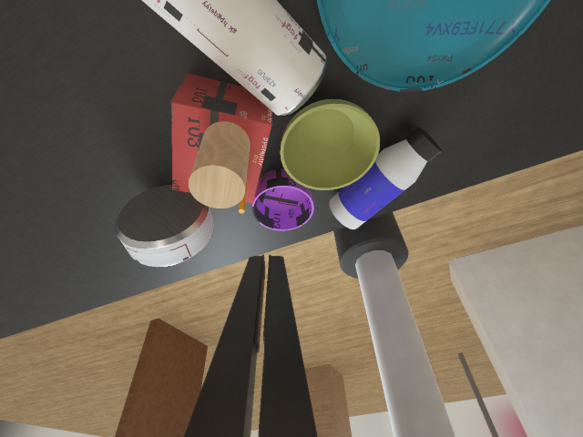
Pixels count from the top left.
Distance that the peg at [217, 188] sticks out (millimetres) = 53 mm
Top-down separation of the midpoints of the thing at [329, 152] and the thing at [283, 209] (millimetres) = 78 mm
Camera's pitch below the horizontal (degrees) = 45°
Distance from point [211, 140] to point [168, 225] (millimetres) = 110 mm
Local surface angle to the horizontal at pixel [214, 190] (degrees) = 0°
